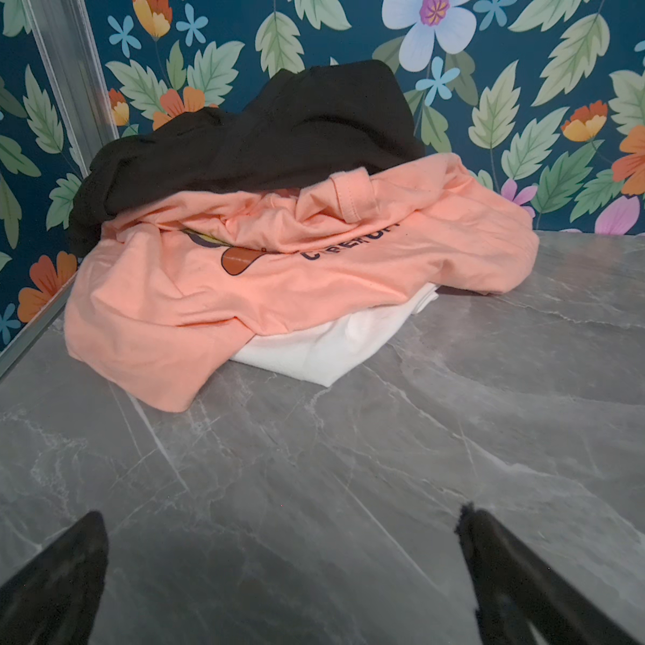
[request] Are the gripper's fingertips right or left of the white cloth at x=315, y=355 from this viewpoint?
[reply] left
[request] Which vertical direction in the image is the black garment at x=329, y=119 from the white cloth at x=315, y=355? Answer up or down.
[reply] up
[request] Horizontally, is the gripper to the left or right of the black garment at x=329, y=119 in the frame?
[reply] left
